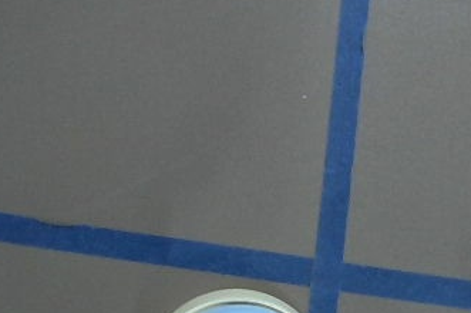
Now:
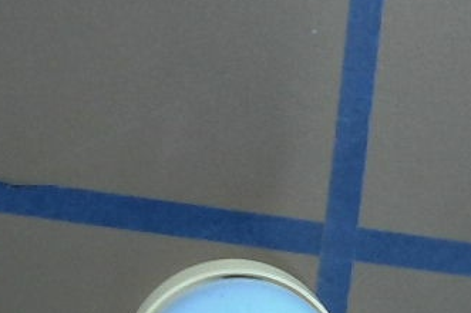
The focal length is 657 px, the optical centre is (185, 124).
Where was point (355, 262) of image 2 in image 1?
[340, 292]
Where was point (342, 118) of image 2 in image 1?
[328, 170]
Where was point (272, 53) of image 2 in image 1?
[269, 115]
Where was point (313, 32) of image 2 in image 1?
[303, 97]
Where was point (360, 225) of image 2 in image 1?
[345, 260]
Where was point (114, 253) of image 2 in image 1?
[137, 283]
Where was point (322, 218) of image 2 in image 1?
[312, 254]
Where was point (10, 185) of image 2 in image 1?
[51, 225]
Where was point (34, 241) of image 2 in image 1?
[71, 272]
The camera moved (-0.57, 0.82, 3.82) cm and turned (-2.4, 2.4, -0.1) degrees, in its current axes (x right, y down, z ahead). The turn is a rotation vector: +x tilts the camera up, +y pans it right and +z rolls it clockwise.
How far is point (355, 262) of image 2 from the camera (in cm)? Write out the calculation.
Same point in image 1: (340, 292)
Lens distortion: small
Without the rotation = (340, 292) rotated by (2.4, -2.4, 0.1) degrees = (310, 262)
Disparity in x = 310 - 355 = -45 px
Pixels from centre = 310 - 185 = 125 px
Depth = (focal length * move right - pixels from centre * move ahead) / disparity = (657 * (-0.57) - 125 * 3.82) / (-45) = (-374.49 - 477.5) / (-45) = -851.99 / (-45) = 18.9 cm
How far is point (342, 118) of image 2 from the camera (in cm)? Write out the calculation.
Same point in image 1: (328, 170)
Lens distortion: small
Without the rotation = (328, 170) rotated by (2.4, -2.4, 0.1) degrees = (299, 142)
Disparity in x = 299 - 342 = -43 px
Pixels from centre = 299 - 185 = 114 px
Depth = (focal length * move right - pixels from centre * move ahead) / disparity = (657 * (-0.57) - 114 * 3.82) / (-43) = (-374.49 - 435.48) / (-43) = -809.97 / (-43) = 18.8 cm
